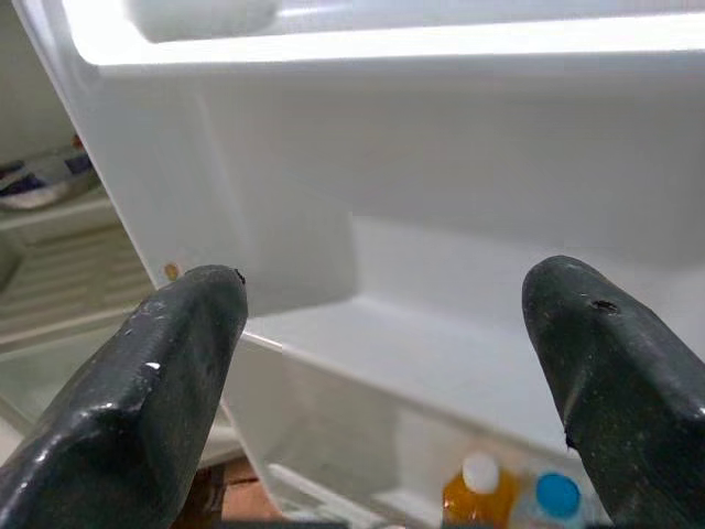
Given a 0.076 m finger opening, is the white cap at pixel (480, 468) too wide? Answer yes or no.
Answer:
No
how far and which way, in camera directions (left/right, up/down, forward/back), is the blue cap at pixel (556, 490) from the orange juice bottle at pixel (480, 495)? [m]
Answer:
Right 0.039 m, then up 0.035 m, then back 0.062 m
